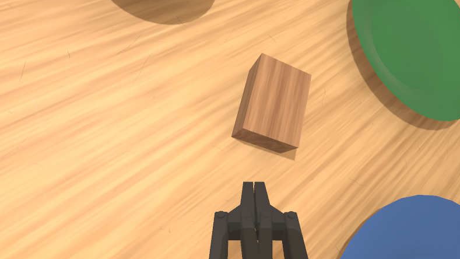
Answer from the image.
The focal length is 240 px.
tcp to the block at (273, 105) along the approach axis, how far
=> 3 centimetres
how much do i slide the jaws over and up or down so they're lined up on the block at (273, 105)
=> 2 centimetres right and 5 centimetres up
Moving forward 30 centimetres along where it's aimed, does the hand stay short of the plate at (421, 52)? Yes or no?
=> no
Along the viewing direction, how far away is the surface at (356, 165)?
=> 23 centimetres
